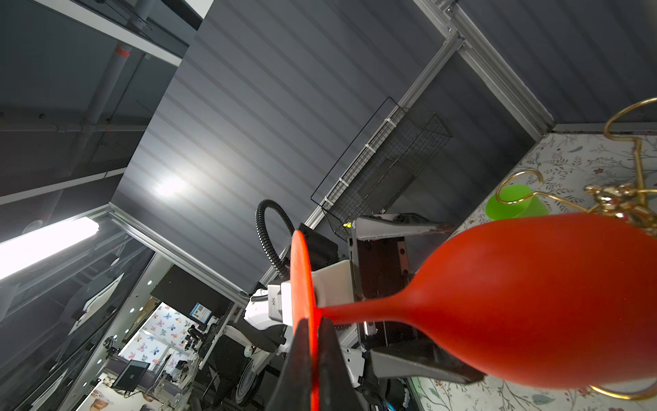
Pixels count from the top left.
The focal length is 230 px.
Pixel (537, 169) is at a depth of 62.0 centimeters.
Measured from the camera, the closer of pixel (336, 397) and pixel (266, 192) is pixel (336, 397).
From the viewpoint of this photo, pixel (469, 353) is 10.3 centimeters away.
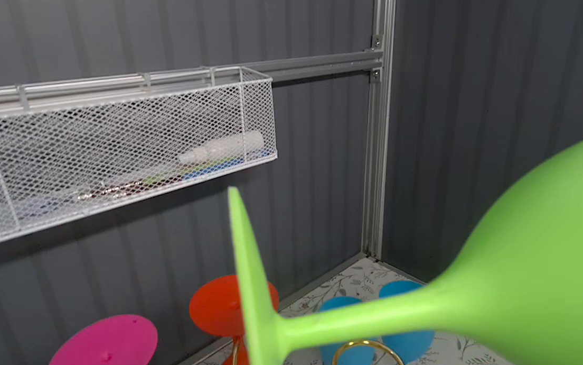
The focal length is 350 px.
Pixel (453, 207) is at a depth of 77.5 centimeters.
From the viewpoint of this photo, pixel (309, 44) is 68.5 centimeters away.
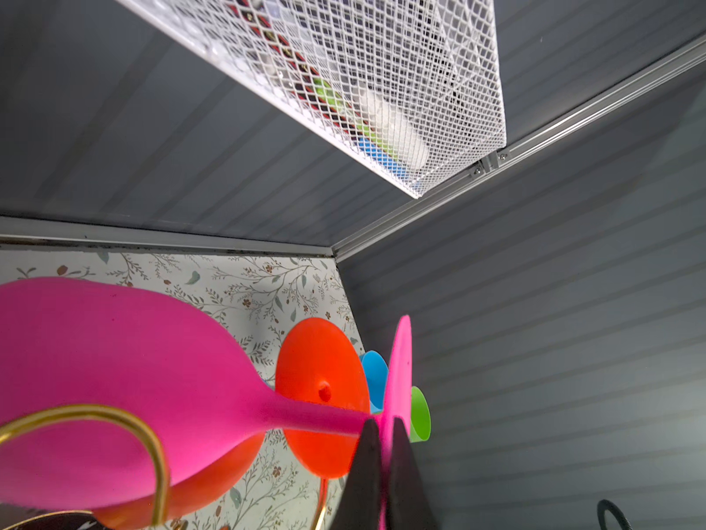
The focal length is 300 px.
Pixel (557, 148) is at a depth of 60.1 centimeters.
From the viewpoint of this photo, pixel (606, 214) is 55.4 centimeters away.
